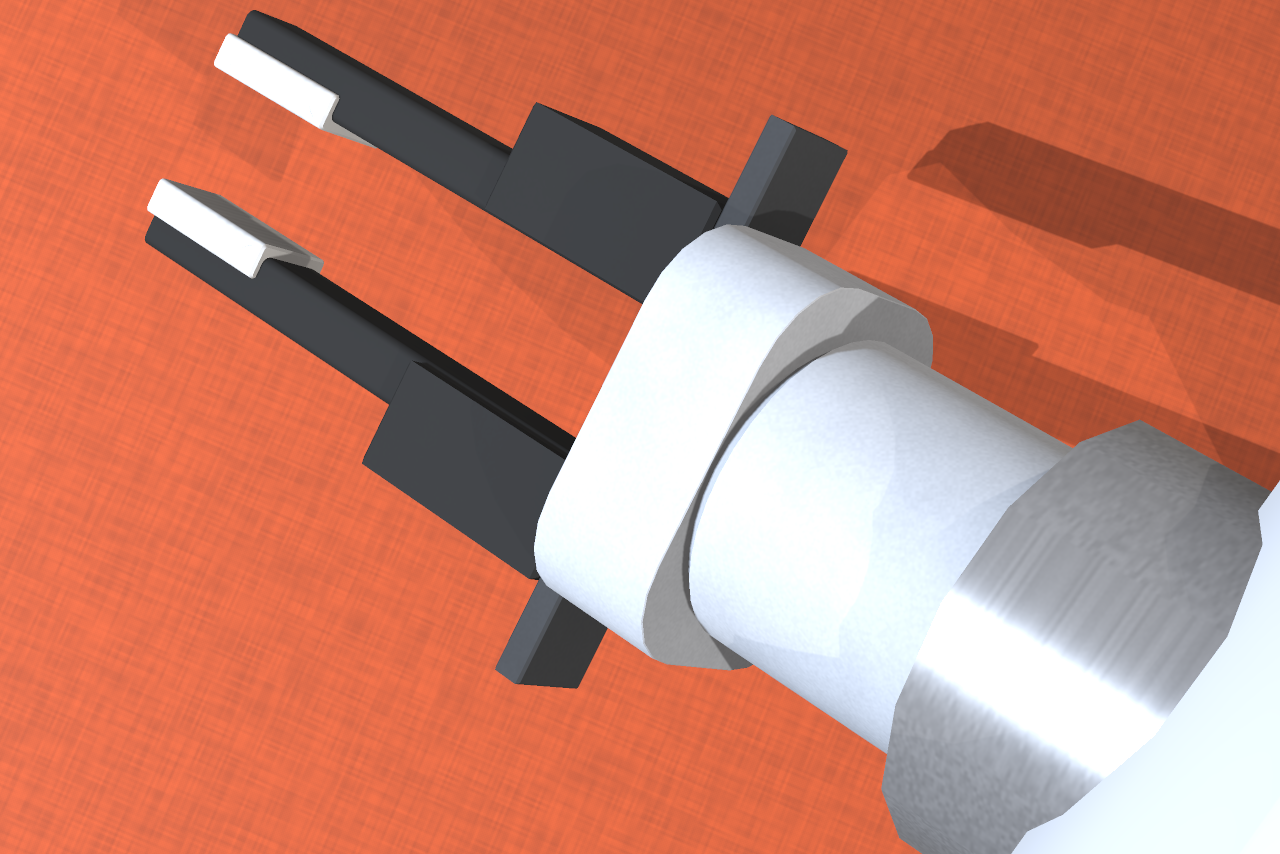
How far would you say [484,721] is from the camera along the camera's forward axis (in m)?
0.640

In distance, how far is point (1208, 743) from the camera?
0.353 meters

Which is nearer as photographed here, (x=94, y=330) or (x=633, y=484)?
(x=633, y=484)

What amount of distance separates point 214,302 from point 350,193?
0.143 feet

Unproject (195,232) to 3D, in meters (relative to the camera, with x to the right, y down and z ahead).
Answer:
(-0.086, -0.038, 0.511)

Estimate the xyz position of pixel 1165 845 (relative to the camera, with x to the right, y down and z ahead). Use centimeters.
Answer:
(7.0, 5.5, 34.8)

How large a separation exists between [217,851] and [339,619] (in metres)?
0.063

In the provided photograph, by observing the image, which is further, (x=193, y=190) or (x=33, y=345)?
(x=33, y=345)

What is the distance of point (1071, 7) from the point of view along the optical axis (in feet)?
2.195

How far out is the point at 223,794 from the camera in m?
0.637

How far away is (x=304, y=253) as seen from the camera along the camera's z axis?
512 mm

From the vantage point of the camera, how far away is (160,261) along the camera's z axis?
656 mm

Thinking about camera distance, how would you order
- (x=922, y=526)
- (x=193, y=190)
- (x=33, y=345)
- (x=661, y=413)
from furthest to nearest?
(x=33, y=345)
(x=193, y=190)
(x=661, y=413)
(x=922, y=526)

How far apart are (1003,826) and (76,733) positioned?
0.320m

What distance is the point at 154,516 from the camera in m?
0.646

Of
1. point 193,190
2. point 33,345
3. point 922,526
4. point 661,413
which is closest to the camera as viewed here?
point 922,526

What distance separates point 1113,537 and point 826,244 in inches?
11.33

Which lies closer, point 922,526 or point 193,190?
point 922,526

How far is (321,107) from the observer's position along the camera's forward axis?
497 mm

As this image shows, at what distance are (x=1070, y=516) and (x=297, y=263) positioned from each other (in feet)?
0.613

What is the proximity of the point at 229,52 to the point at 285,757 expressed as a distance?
19.8cm

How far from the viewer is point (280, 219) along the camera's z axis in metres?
0.658

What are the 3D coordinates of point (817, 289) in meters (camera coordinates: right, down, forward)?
(0.029, -0.022, 0.423)
